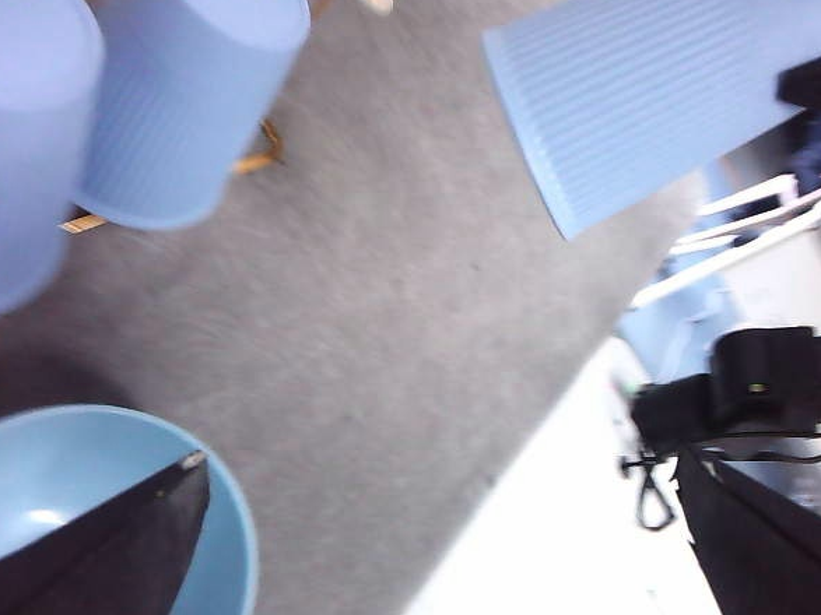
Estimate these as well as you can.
Need to know: does aligning with the bowl at (x=230, y=552) require a leftward move of the jaws?
[A] Yes
[B] No
[A]
Along the approach direction, how far must the gripper still advance to reach the bowl at (x=230, y=552)?
[A] 4 inches
[B] 2 inches
[C] 6 inches
[D] 10 inches
[A]
